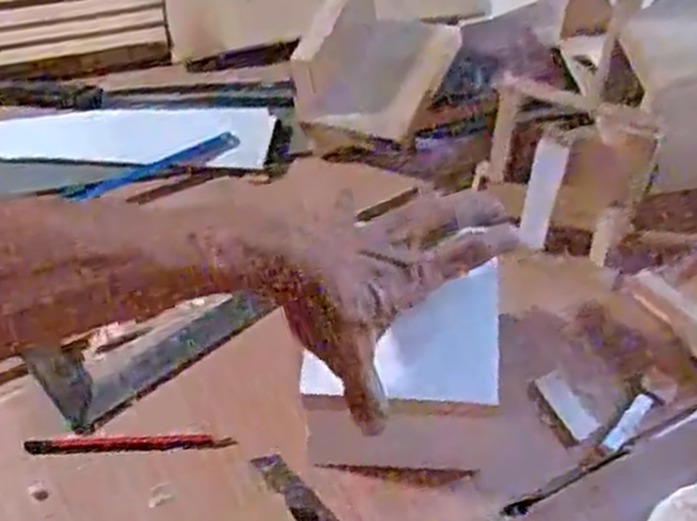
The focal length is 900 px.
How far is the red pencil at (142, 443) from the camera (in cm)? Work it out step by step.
Opposite edges: (23, 447), (234, 441)
Actual size across the line of sight ≈ 14.1 cm
Size in pixels = √((234 − 23)² + (447 − 441)²) = 211 px
Depth = focal length × actual size ÷ size in pixels = 900 × 14.1 ÷ 211 = 60.1 cm
